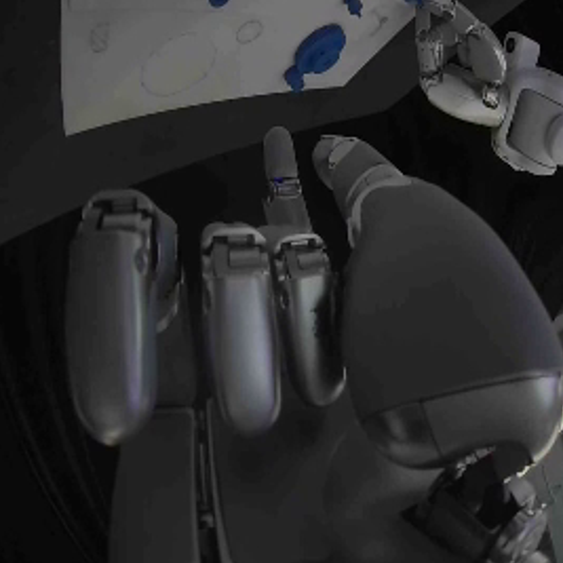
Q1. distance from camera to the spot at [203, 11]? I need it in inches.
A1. roughly 6.1in

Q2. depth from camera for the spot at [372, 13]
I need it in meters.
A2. roughly 0.244m

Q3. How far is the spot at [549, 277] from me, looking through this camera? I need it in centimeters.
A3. roughly 89.7cm

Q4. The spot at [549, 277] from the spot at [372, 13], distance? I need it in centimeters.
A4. roughly 128.9cm

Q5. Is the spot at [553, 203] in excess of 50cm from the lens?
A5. yes

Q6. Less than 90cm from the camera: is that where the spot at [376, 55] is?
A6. yes

